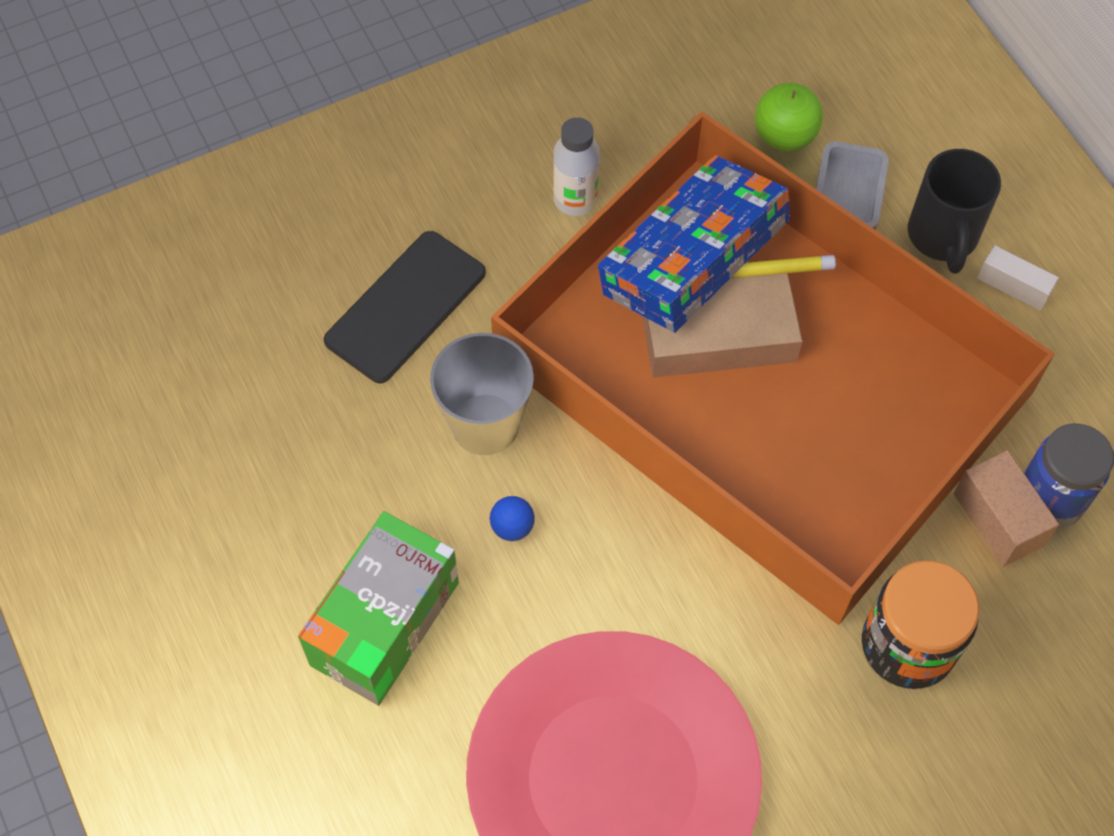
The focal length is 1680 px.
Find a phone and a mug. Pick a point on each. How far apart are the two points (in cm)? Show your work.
Phone: at (404, 306), depth ~ 157.6 cm
Mug: at (957, 189), depth ~ 161.5 cm
Difference in the image plane ~ 54.2 cm
Depth difference = 161.5 - 157.6 = 3.9 cm
Total distance = sqrt(difference in the image plane**2 + depth difference**2) = sqrt(54.2**2 + 3.9**2) = 54.3 cm
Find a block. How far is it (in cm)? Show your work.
Position in the image: (1017, 278)
Edge pixels: (984, 261), (1050, 294)
Span in pixels = sqrt((1050 - 984)**2 + (294 - 261)**2) = 74 px
Actual span ~ 6.7 cm
Distance from the camera = focal length * actual span / span in pixels = 1680 * 6.7 / 74 = 152.1 cm
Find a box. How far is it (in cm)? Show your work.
Position in the image: (731, 330)
Edge pixels: (645, 333), (795, 316)
Span in pixels = sqrt((795 - 645)**2 + (333 - 316)**2) = 151 px
Actual span ~ 13.9 cm
Distance from the camera = focal length * actual span / span in pixels = 1680 * 13.9 / 151 = 154.6 cm
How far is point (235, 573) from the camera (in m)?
1.464
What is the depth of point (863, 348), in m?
1.563
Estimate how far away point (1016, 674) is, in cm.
142.6
